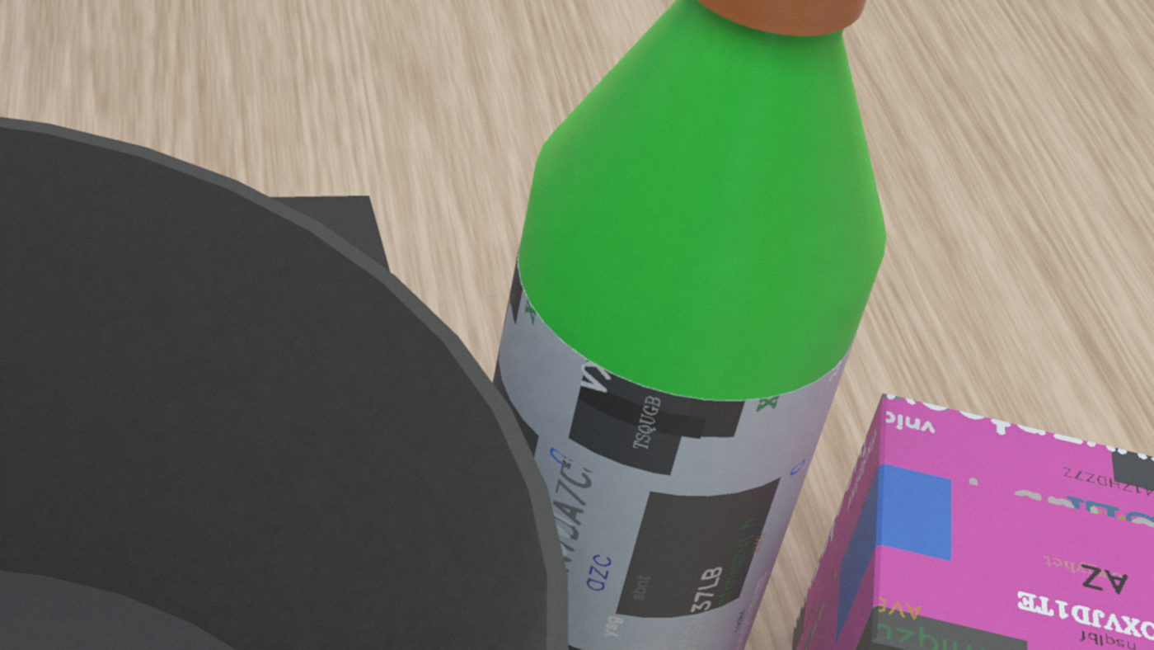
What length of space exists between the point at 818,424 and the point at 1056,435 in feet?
0.221

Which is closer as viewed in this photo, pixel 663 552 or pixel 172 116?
pixel 663 552

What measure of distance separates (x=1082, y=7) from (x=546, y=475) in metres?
0.412

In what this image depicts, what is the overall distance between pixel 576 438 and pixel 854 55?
328 millimetres

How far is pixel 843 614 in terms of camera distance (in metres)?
0.358

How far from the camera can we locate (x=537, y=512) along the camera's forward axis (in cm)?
27.3

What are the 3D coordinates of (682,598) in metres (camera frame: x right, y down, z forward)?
(0.019, 0.050, 0.341)

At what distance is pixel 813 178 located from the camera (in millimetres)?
294

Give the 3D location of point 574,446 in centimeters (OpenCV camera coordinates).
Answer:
(0.0, 2.1, 32.2)

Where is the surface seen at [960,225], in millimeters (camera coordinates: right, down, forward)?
(113, -29, 552)

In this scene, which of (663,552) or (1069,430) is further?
(1069,430)

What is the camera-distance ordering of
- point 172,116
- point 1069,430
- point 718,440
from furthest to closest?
1. point 172,116
2. point 1069,430
3. point 718,440

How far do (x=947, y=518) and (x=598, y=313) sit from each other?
0.088 meters

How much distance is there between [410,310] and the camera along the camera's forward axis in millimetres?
303

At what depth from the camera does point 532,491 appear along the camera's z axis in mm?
276

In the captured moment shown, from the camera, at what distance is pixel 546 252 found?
0.310m

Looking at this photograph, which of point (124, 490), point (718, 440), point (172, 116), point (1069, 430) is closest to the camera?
point (718, 440)

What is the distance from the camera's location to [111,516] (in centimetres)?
37.6

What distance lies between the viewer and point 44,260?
33.8 cm

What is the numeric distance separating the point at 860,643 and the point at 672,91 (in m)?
0.108

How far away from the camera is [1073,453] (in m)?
0.369

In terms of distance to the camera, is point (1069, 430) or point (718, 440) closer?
point (718, 440)

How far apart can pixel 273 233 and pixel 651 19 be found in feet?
1.032
